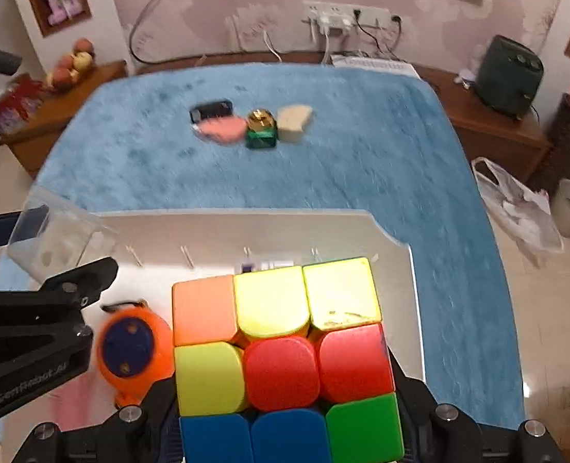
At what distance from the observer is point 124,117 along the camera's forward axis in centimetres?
45.8

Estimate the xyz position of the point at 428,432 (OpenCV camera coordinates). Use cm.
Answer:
(3.6, 4.9, 6.1)

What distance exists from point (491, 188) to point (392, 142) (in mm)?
1038

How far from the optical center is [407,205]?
1.124 feet

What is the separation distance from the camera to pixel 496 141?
98.3 cm

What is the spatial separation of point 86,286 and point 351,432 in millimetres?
134

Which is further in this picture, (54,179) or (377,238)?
(54,179)

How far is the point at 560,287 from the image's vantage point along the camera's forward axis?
3.165ft

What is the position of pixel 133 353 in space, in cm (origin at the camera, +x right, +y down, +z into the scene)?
(-12.5, 9.6, 22.4)

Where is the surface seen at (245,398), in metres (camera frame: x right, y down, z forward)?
(-0.009, 0.038, 0.065)

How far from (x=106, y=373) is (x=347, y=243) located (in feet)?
0.757

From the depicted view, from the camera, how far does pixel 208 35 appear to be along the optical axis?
110.6 centimetres

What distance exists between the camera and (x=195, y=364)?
0.069m

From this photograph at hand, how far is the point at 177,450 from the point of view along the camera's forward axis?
64mm

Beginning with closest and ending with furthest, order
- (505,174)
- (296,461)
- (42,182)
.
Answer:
(296,461) < (42,182) < (505,174)

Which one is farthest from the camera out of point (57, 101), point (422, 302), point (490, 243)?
point (57, 101)

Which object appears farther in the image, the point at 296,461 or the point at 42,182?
the point at 42,182

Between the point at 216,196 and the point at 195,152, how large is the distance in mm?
87

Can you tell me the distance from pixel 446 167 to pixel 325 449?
40.2 cm

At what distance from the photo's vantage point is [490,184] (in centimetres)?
113.2

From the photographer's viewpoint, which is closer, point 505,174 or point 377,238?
point 377,238

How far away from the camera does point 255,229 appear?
250 mm
